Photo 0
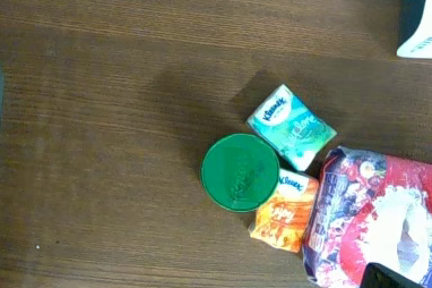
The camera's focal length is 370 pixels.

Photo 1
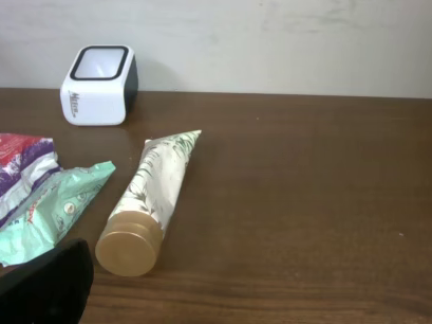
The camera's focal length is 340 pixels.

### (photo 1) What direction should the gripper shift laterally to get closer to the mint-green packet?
left

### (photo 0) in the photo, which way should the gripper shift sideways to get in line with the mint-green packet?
right

